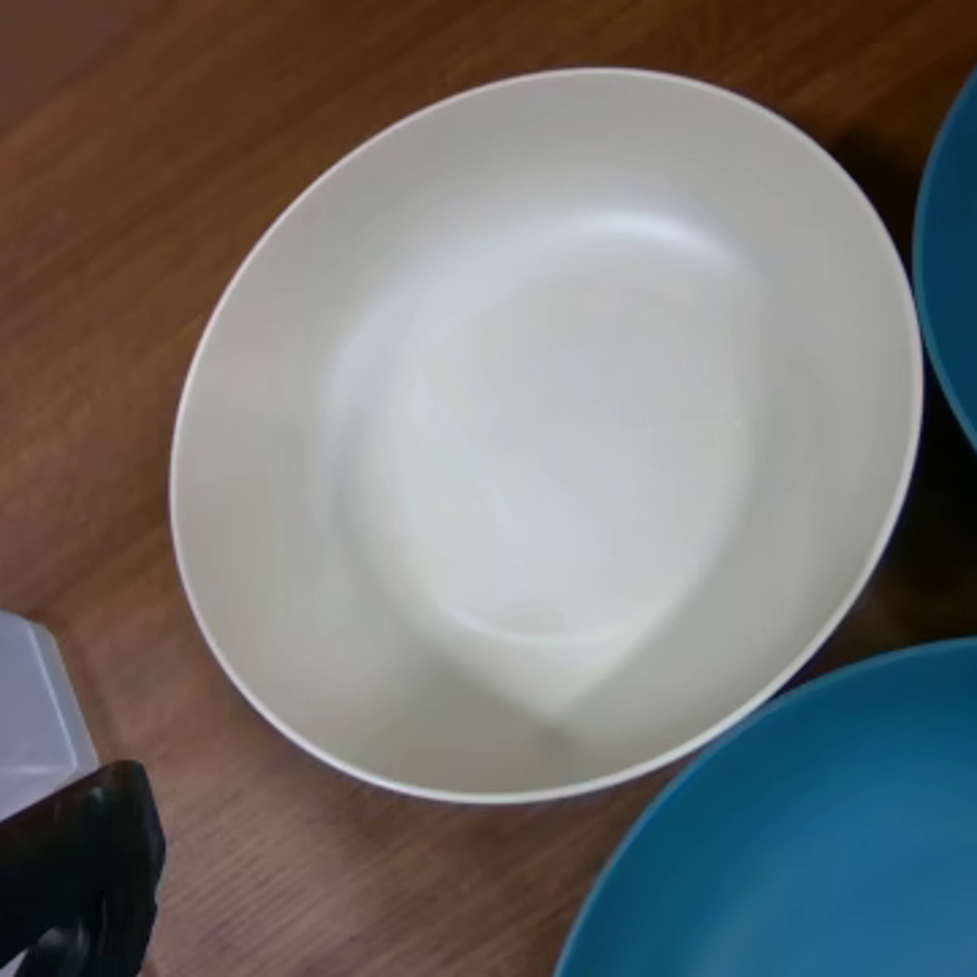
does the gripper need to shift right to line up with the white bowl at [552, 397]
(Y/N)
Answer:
N.
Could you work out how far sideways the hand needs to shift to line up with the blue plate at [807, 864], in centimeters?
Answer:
Right: 4.8 centimeters.
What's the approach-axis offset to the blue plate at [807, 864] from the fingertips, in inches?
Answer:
3.1 inches.
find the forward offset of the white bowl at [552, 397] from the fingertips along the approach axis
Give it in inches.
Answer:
7.5 inches.
